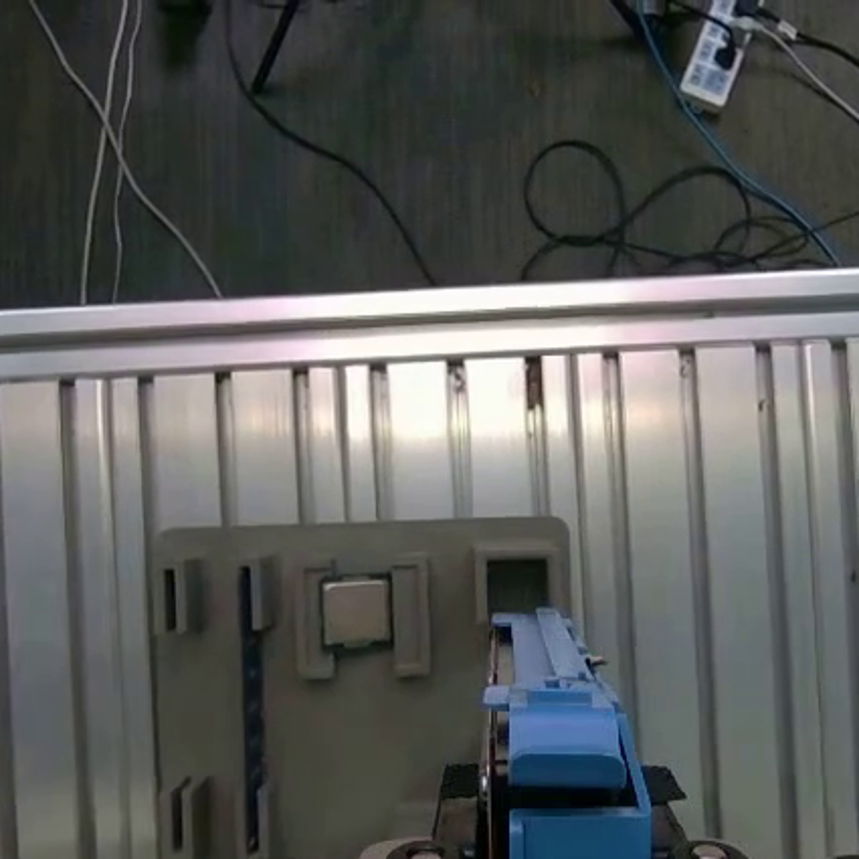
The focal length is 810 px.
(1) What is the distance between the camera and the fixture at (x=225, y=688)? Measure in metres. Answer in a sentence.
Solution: From where the picture was taken, the fixture at (x=225, y=688) is about 0.399 metres away.
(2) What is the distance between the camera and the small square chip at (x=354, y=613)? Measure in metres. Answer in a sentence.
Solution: From where the picture was taken, the small square chip at (x=354, y=613) is about 0.393 metres away.
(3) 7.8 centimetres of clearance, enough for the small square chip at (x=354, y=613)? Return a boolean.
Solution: true
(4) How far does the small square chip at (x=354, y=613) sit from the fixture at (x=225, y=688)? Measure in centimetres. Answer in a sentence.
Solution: Between the fixture at (x=225, y=688) and the small square chip at (x=354, y=613), the distance is 7.7 centimetres.
